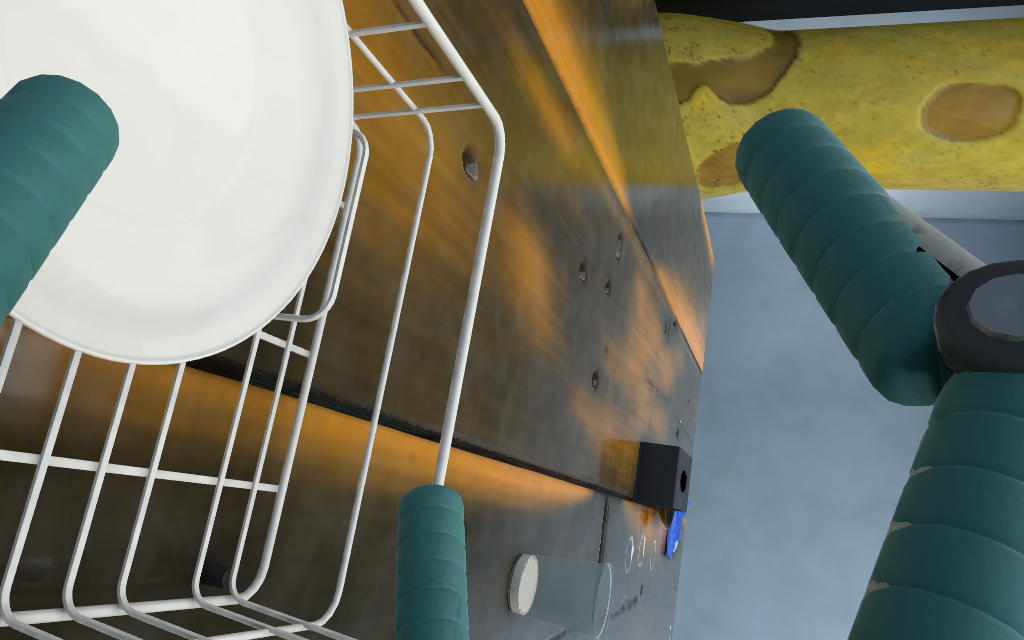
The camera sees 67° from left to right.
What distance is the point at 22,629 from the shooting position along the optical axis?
0.981 feet

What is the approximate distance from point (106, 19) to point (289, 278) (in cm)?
11.2

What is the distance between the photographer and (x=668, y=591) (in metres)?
2.22

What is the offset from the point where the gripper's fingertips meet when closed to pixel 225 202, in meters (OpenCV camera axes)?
(-0.096, -0.039, 0.162)

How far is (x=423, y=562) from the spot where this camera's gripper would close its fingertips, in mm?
55

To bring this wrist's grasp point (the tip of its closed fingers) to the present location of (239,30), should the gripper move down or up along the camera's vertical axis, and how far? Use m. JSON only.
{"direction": "up", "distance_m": 0.104}

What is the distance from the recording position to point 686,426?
2310 mm

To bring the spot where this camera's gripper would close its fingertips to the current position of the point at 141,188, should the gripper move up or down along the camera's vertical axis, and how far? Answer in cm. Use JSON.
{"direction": "up", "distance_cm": 3.8}

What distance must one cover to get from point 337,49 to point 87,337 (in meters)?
0.17

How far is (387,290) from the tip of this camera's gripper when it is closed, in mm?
494

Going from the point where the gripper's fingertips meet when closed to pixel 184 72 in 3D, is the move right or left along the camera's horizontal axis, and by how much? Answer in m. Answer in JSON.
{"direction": "left", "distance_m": 0.102}

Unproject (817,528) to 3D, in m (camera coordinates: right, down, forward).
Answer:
(2.058, 1.405, 5.193)

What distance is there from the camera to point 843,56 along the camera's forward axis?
313.2 cm

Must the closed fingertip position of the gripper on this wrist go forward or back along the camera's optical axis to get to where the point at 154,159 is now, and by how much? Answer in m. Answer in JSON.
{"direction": "forward", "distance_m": 0.130}

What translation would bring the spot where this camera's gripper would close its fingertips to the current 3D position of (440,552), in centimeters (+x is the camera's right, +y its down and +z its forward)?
(-0.1, 5.0, 2.1)

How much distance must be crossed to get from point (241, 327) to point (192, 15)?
0.11m

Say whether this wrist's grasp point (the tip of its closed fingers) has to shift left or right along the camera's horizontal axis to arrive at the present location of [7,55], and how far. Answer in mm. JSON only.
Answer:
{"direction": "left", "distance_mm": 125}

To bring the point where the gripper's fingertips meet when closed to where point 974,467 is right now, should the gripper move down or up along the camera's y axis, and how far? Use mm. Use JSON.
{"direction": "down", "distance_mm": 18}

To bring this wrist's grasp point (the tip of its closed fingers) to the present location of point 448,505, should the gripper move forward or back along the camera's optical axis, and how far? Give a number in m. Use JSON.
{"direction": "forward", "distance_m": 0.030}

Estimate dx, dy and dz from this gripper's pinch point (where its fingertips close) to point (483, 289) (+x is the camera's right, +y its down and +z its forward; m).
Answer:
(-0.017, -0.026, 0.666)
